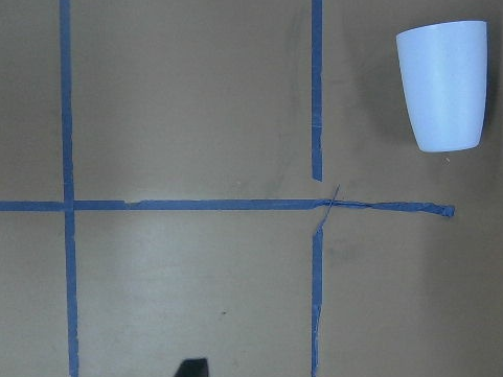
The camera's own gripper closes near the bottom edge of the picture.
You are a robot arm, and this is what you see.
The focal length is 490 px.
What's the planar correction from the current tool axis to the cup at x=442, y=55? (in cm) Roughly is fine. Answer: right: 9 cm and up: 15 cm
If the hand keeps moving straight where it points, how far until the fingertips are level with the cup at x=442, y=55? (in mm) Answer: 265 mm
